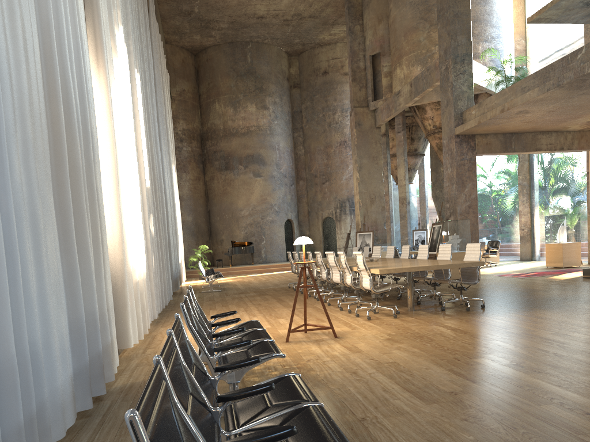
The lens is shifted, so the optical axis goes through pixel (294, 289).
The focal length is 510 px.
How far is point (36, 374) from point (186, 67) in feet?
86.7

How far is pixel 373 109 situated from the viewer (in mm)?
20118

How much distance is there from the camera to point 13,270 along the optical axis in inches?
97.7

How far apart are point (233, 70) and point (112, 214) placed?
2217 centimetres

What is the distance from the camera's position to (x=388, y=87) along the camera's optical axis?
64.0ft

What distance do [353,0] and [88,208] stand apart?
1944 centimetres

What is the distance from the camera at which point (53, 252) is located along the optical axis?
3.25m

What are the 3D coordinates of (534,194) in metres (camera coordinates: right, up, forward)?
(15.48, 6.14, 32.66)

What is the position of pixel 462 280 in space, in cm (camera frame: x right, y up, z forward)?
(270, 14, 814)

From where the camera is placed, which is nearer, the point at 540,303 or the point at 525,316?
the point at 525,316

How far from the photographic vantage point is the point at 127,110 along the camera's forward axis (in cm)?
727

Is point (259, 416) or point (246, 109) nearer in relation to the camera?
point (259, 416)

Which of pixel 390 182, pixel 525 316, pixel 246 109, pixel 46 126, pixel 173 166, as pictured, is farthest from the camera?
pixel 246 109

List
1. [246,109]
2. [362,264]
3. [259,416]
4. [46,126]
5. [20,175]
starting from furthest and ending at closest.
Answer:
1. [246,109]
2. [362,264]
3. [46,126]
4. [20,175]
5. [259,416]

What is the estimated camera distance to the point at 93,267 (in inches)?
167

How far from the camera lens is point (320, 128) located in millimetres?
27235

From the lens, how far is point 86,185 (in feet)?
13.7

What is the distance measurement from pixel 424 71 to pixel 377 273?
36.4ft

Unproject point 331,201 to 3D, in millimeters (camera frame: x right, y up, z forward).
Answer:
(1947, 4747, 27382)

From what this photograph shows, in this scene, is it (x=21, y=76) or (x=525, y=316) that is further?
(x=525, y=316)

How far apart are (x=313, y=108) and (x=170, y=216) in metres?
15.5

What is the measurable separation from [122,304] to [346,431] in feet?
12.4

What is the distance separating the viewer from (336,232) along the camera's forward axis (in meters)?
27.4
